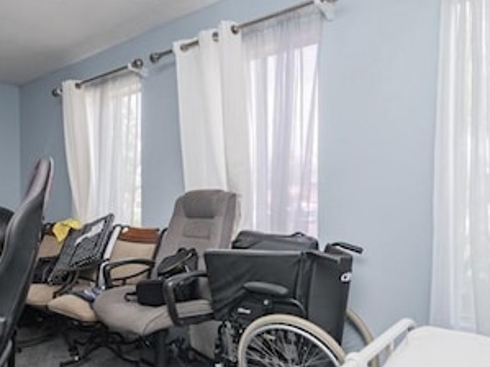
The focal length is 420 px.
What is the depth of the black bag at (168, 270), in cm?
218.9
